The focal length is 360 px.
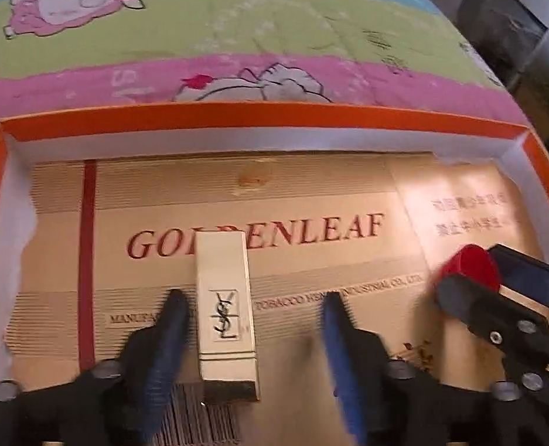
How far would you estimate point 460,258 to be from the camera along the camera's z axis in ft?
0.48

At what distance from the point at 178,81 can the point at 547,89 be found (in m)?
1.36

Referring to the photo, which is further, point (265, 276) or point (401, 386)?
point (265, 276)

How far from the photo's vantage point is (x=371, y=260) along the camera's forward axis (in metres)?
0.15

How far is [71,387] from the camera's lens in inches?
2.77

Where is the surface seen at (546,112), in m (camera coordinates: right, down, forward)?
(0.950, -0.366, 0.946)

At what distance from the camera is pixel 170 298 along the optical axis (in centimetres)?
11.4

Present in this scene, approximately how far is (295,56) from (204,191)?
123 millimetres

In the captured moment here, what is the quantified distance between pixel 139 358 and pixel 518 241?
0.672 feet

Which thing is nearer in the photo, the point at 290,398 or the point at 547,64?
the point at 290,398

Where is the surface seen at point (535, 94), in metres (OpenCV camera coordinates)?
(0.931, -0.437, 0.976)

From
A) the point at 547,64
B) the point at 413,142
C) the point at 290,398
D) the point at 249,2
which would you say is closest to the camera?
the point at 290,398

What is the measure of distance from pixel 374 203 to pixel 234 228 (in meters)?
0.07

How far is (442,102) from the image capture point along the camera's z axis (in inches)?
9.24

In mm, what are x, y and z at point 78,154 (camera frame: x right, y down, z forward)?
(-85, -29, 139)

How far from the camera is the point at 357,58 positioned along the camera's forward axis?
23.5 centimetres

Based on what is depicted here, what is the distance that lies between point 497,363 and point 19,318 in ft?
0.68

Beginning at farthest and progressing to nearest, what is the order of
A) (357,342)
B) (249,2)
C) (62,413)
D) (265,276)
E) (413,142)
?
(249,2) → (413,142) → (265,276) → (357,342) → (62,413)

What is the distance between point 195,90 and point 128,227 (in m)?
0.09

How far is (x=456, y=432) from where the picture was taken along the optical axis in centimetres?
6.7

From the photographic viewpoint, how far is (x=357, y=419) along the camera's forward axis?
73 millimetres

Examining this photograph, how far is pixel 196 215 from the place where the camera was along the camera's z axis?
14.5 centimetres

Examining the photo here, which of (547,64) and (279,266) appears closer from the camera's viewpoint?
(279,266)
